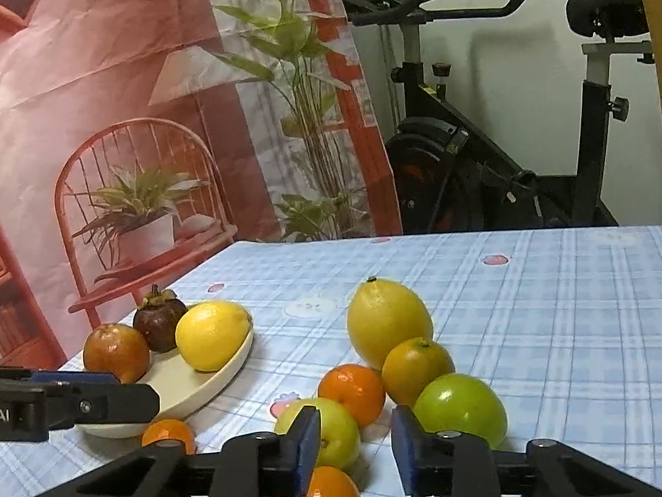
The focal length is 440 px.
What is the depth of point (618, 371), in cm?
23.7
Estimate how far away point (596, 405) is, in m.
0.220
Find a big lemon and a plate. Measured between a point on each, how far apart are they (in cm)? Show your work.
Big lemon: pixel (212, 330), depth ~ 33.5 cm
Plate: pixel (176, 382), depth ~ 35.7 cm
Difference in the image plane ~ 6.3 cm
Depth difference = 35.7 - 33.5 = 2.2 cm
Total distance = sqrt(difference in the image plane**2 + depth difference**2) = sqrt(6.3**2 + 2.2**2) = 6.7 cm
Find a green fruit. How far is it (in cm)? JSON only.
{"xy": [454, 401], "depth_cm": 20.3}
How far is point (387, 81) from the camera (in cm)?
146.9
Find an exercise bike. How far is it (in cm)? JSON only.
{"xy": [454, 180], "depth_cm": 120.1}
